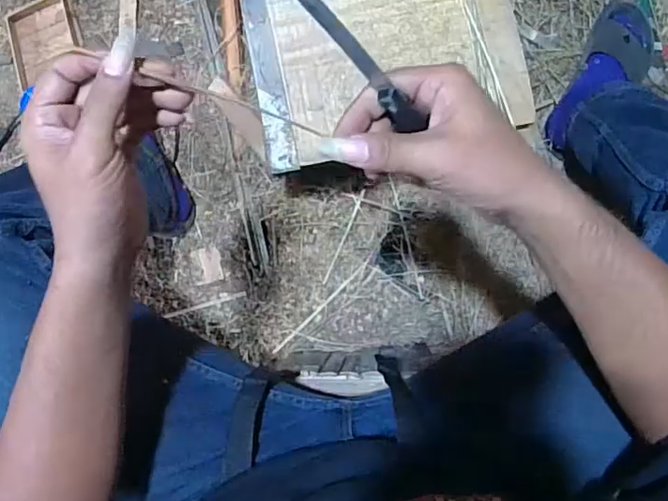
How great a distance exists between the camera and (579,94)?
0.79 meters

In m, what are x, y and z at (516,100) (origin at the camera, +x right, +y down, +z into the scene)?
(0.216, -0.167, 0.634)

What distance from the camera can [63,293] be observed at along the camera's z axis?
1.017 feet

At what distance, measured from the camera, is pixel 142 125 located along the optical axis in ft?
1.16

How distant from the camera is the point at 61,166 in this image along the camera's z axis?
28.6 centimetres

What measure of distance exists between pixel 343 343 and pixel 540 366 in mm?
424

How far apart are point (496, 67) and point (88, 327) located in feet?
1.71

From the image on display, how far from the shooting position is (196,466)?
1.511ft

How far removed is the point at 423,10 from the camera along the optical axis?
615mm

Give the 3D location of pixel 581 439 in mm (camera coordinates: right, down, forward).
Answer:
(206, 154, 425)

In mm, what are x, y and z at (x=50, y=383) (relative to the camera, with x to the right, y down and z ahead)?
(-168, 85, 316)

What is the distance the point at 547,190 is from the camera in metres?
0.32

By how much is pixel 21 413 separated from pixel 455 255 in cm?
63.7

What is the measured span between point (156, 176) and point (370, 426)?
466 millimetres

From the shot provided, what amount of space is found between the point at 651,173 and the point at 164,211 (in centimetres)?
62.1

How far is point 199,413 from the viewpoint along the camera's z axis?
0.49m

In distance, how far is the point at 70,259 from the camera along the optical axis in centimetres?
30.3
